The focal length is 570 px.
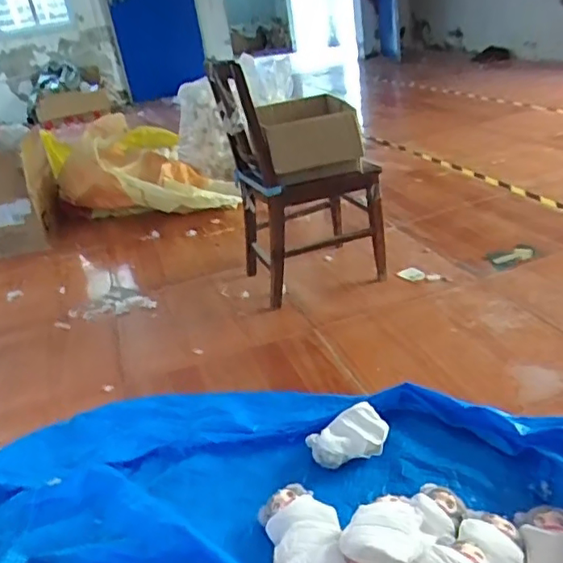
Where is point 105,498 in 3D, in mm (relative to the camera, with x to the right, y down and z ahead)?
(-371, 457, 1204)

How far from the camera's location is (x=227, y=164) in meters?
2.619

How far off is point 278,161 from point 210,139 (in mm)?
908

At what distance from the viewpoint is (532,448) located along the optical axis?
3.767 ft

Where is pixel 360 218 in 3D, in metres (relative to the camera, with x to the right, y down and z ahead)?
(0.292, -0.232, 2.122)

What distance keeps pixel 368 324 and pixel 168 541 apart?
870 millimetres

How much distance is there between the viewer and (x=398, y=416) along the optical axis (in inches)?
52.56

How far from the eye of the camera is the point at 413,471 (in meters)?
1.218

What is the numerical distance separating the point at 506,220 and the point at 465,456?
1219 mm

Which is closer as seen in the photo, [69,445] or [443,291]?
[69,445]

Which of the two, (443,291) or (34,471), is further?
(443,291)

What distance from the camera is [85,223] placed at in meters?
2.736

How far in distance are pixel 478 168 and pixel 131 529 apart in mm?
2275

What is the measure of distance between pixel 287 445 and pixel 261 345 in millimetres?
477

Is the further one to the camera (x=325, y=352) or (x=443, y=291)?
(x=443, y=291)

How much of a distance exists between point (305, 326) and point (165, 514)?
801 millimetres

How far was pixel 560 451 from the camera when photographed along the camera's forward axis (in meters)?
1.092

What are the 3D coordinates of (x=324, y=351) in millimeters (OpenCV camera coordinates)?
(123, 199, 1636)

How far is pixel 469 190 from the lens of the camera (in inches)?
98.36

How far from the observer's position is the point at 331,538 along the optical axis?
0.997 metres

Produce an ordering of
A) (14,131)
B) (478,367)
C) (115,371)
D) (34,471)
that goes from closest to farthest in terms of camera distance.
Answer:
(34,471) < (478,367) < (115,371) < (14,131)

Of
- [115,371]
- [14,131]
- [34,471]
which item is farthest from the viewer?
[14,131]

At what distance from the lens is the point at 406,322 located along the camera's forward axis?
5.636ft
